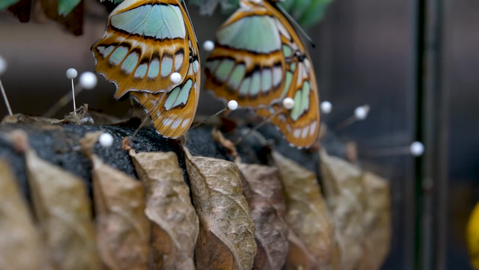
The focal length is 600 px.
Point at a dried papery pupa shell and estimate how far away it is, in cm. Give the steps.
Location: (376, 220)
Opposite edges: (375, 269), (376, 175)
Apparent span = √((376 - 375)² + (269 - 175)²) = 94 px
Actual span ≈ 2.6 cm
Depth = focal length × actual span / apparent span = 600 × 2.6 / 94 = 16.6 cm
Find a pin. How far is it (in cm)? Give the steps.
Location: (399, 150)
Opposite edges: (366, 153), (424, 148)
Apparent span = √((424 - 366)² + (153 - 148)²) = 58 px
Actual span ≈ 1.8 cm
Depth = focal length × actual span / apparent span = 600 × 1.8 / 58 = 18.6 cm
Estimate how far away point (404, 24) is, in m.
0.19
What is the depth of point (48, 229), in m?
0.10
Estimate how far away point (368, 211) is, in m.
0.17
